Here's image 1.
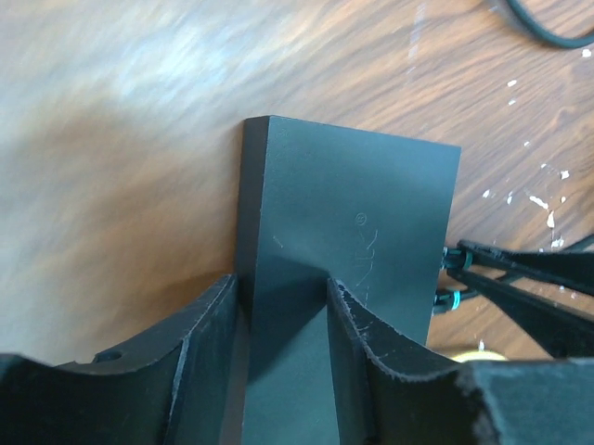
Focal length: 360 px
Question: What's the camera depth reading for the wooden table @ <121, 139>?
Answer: 12.5 cm

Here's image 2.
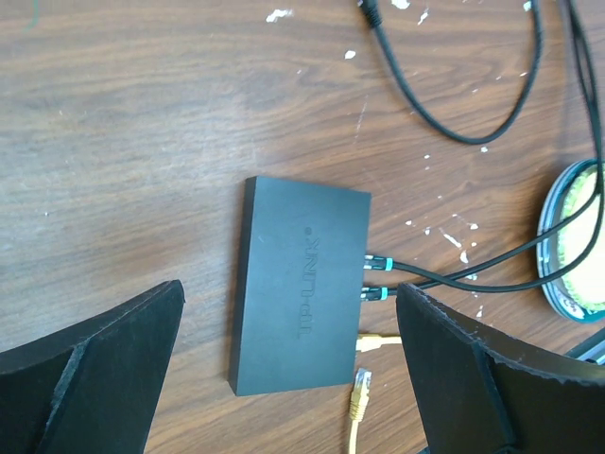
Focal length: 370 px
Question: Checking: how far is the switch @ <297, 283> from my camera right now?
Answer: 27.8 cm

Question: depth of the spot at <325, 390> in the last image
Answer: 32.3 cm

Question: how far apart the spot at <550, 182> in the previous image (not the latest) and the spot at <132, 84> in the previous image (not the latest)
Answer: 27.5 cm

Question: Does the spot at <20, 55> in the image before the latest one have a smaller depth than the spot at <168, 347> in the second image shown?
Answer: Yes

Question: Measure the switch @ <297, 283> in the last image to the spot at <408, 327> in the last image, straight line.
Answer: 15.4 cm

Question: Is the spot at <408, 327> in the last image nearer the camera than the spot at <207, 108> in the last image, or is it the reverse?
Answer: The spot at <408, 327> in the last image

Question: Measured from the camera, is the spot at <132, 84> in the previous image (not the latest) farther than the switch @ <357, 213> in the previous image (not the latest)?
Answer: No

